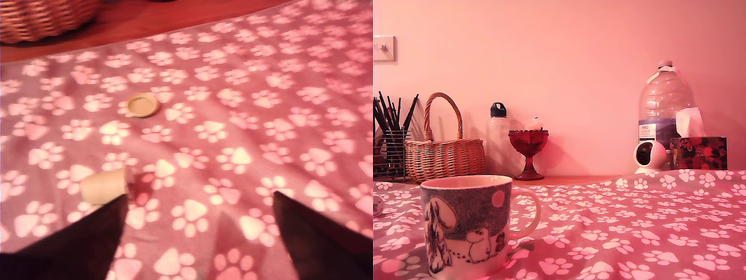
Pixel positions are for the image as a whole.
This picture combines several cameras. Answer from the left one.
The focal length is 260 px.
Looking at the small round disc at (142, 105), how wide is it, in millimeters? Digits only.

39

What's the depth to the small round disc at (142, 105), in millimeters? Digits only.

313

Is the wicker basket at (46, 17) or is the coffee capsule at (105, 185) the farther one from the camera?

wicker basket

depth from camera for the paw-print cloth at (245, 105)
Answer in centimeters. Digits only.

32.1

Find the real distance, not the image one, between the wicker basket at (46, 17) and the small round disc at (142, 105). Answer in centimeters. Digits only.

20.0

